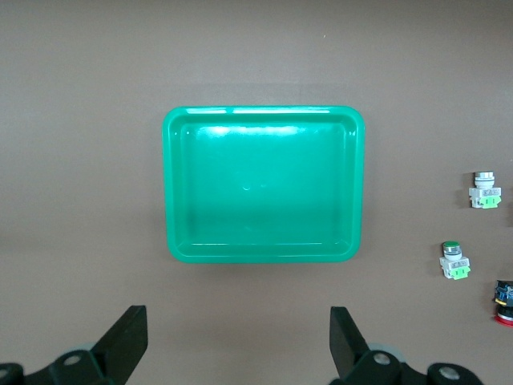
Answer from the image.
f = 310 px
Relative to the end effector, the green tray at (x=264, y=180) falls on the right.
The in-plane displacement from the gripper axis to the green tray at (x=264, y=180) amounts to 2.0 cm right and 5.5 cm up.
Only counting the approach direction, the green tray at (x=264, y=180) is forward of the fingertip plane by 38.9 cm.
